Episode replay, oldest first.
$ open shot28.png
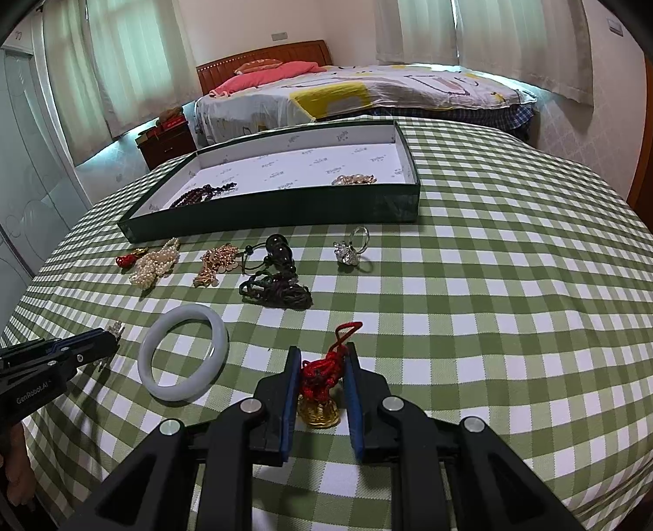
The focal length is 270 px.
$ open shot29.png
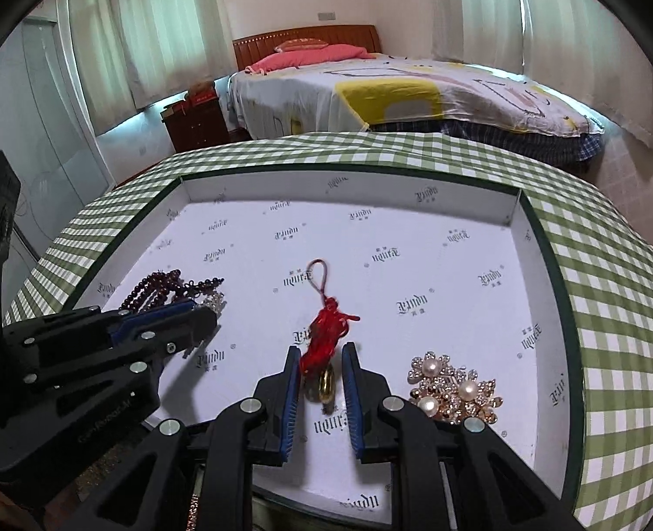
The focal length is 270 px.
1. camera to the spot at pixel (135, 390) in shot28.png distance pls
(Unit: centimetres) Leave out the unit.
12.8
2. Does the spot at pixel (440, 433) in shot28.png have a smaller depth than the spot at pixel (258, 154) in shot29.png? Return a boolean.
true
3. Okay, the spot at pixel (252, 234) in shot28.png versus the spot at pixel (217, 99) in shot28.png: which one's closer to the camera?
spot at pixel (252, 234) in shot28.png
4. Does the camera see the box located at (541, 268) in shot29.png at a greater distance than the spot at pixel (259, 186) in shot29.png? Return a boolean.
false
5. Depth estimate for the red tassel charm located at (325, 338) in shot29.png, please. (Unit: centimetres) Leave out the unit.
11.2
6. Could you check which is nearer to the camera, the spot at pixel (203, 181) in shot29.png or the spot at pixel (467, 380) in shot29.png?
spot at pixel (467, 380) in shot29.png
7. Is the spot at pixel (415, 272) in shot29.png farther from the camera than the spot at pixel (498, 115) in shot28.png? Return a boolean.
false
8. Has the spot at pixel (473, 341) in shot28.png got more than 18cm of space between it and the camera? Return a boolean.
false
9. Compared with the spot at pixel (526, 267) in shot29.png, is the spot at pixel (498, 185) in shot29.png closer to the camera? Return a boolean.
false
